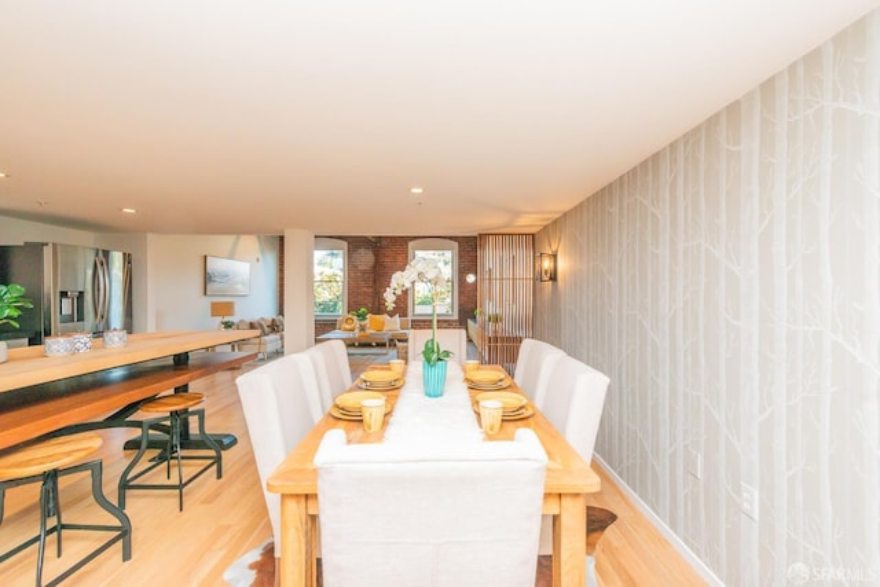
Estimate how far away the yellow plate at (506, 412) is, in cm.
188.5
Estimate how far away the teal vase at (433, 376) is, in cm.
220.5
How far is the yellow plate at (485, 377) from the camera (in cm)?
257.0
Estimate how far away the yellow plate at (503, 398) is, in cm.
205.1
